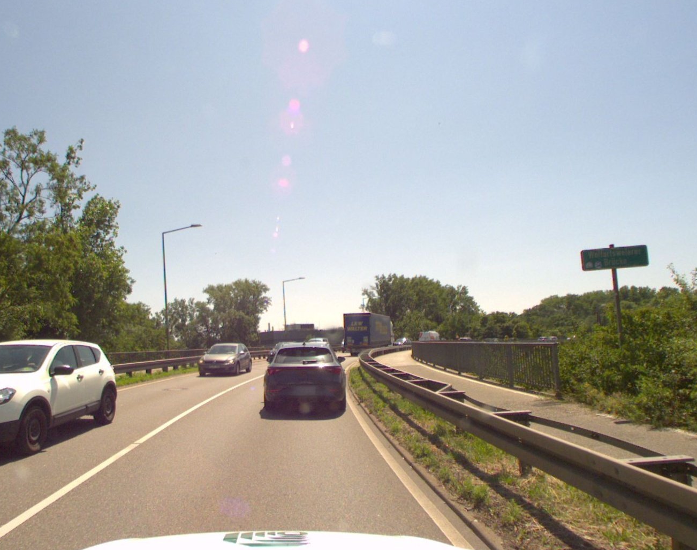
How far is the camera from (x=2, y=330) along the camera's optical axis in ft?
54.4

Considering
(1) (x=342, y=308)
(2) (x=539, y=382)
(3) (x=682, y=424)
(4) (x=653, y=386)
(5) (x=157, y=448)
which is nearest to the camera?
(5) (x=157, y=448)

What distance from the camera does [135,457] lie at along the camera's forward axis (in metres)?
6.15

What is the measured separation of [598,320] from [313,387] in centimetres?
514

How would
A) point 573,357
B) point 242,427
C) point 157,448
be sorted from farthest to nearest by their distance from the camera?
1. point 573,357
2. point 242,427
3. point 157,448

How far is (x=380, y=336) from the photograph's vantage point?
53961 mm

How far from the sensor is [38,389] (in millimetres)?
6529

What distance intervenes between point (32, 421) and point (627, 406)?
8215 millimetres

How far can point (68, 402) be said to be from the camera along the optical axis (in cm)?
727

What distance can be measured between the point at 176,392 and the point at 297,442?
832 centimetres

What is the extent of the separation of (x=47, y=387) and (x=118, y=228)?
1977 cm

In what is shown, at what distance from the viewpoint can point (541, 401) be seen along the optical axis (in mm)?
9840

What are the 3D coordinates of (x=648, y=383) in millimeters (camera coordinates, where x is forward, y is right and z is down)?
(7724, 3929, 1500)

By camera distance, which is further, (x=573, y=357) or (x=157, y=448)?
(x=573, y=357)

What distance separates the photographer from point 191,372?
78.0 feet

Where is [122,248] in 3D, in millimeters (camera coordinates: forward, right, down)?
(24046, -11136, -1327)

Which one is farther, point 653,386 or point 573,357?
point 573,357

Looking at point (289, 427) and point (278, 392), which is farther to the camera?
point (278, 392)

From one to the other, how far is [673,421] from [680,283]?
263 cm

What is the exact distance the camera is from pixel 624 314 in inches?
381

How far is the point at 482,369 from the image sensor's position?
15.0 m

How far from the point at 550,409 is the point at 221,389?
9724mm

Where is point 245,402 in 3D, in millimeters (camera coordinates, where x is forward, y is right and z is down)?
(12168, -2563, 3054)
